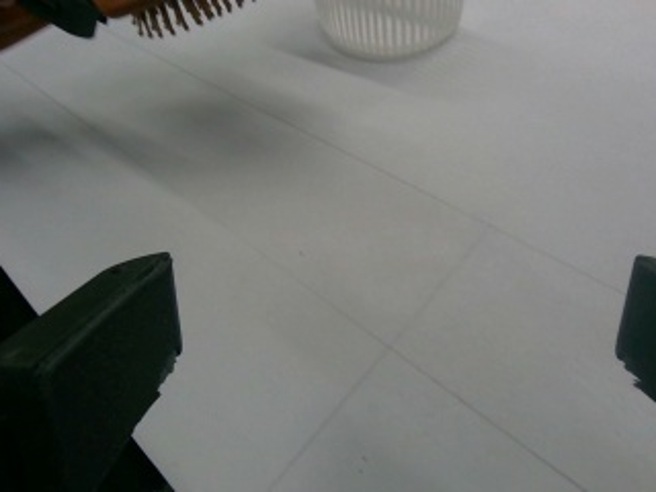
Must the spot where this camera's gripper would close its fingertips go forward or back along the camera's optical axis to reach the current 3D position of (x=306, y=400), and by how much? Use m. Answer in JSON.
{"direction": "forward", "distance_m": 0.097}

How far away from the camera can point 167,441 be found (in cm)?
20.9

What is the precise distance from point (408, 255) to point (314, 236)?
0.057m

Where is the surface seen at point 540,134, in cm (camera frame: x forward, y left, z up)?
(28.2, -13.9, 7.3)

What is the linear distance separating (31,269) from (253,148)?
159mm

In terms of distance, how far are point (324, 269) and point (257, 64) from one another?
22.5 cm

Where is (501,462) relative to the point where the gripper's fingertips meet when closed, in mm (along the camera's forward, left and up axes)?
(67, -55, -83)

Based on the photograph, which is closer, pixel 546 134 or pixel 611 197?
pixel 611 197

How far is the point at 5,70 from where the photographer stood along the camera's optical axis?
443mm

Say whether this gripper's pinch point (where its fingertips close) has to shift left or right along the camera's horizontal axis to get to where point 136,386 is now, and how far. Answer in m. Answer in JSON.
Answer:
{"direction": "left", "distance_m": 0.047}

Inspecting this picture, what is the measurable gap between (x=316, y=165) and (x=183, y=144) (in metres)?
0.107

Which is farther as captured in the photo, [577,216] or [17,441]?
[577,216]

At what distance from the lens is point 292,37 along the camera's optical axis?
1.319 ft

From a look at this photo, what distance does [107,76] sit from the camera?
0.411m

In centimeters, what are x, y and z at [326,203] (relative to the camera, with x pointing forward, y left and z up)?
(27.7, 0.0, 2.6)

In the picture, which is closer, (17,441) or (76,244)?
(17,441)

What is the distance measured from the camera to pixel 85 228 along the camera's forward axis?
0.300 metres

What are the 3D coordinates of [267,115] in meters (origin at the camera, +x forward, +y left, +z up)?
(0.341, 0.045, 0.099)

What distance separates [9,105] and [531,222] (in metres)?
0.440

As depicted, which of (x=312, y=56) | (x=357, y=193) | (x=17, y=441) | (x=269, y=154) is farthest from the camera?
(x=312, y=56)

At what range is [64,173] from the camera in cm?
33.9

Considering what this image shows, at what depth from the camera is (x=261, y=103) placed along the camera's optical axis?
1.152 ft

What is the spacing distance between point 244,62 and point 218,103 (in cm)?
5.6

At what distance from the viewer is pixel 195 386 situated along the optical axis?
0.222 meters

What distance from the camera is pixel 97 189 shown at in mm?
322

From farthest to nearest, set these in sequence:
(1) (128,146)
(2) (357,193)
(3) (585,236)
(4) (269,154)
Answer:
(1) (128,146) → (4) (269,154) → (2) (357,193) → (3) (585,236)

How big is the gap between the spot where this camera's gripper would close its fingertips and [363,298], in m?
0.125
